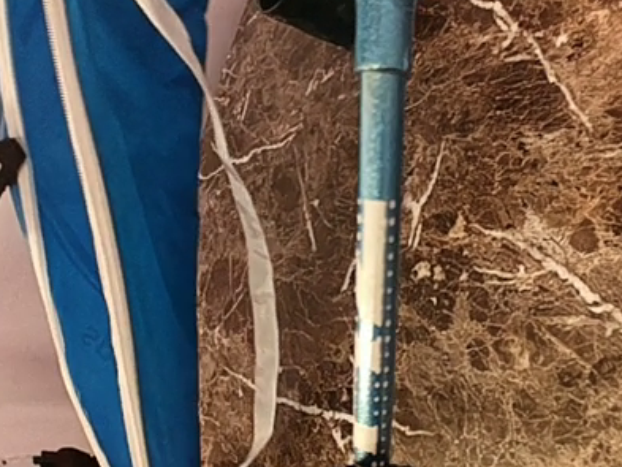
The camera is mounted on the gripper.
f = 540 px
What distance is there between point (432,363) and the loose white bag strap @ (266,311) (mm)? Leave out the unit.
201
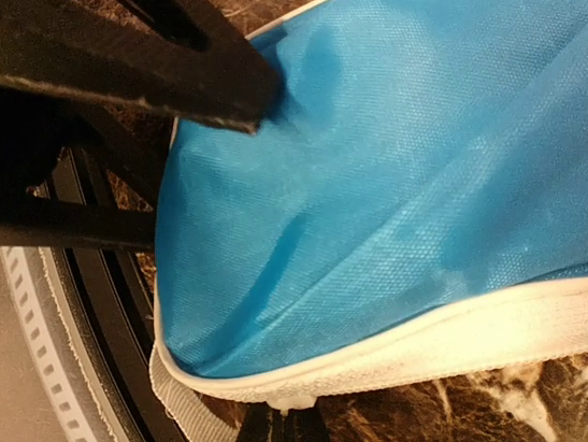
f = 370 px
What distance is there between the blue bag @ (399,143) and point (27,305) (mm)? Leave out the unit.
210
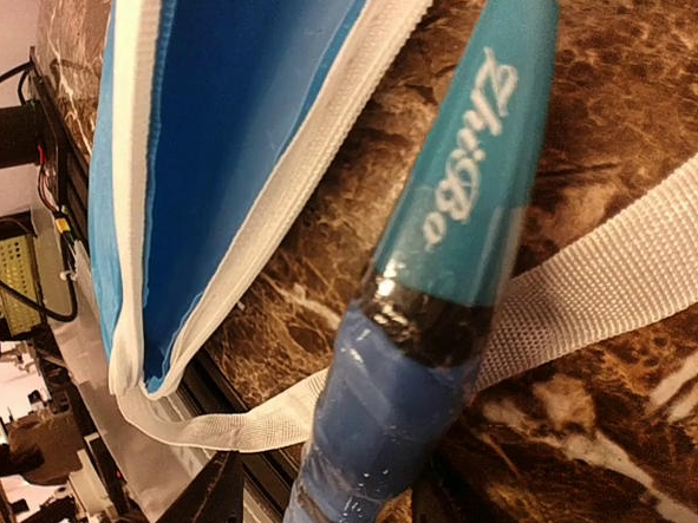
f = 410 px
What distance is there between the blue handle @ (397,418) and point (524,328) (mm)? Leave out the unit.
31
